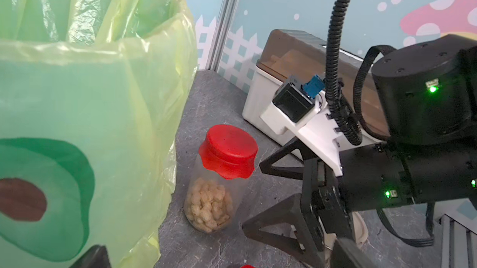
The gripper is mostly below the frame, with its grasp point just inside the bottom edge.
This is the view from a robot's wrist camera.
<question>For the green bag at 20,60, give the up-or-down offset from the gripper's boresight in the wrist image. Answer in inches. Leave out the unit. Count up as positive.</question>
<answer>2.7</answer>
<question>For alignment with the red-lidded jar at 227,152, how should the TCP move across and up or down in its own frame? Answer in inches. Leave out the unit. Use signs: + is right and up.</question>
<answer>0.5, -3.1</answer>
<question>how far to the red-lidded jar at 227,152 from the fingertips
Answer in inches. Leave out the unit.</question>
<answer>7.8</answer>
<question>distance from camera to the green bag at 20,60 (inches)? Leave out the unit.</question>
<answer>2.7</answer>
